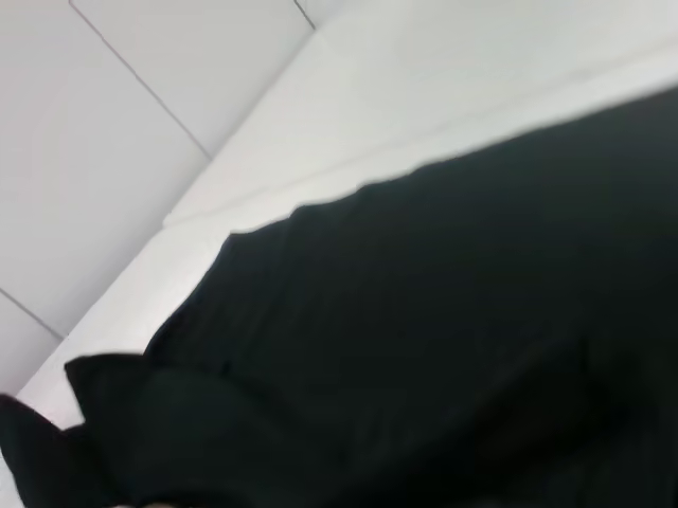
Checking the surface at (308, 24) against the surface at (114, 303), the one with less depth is the surface at (114, 303).
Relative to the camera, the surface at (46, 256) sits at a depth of 93.8 cm.
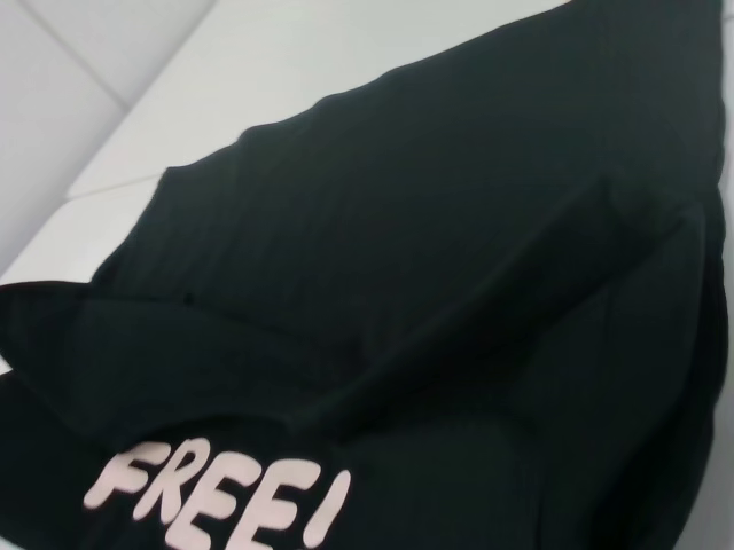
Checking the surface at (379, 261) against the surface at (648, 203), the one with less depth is the surface at (648, 203).
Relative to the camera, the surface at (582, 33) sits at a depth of 44.4 cm.
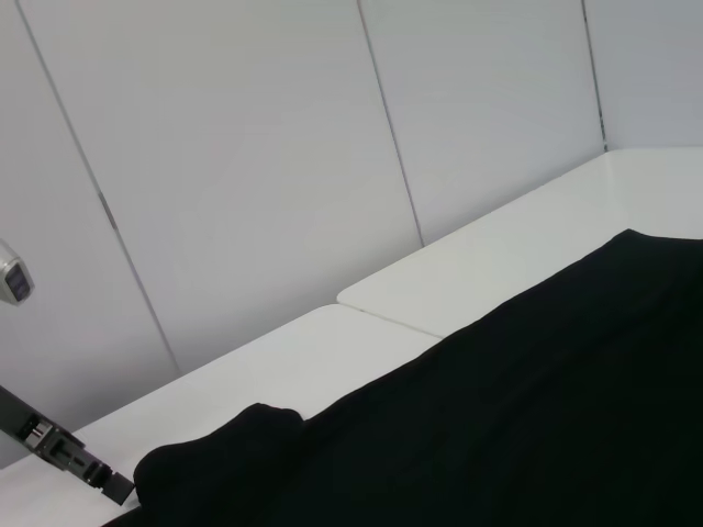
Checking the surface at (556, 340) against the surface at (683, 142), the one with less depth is the surface at (556, 340).
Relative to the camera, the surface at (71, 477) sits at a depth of 62.8 cm.
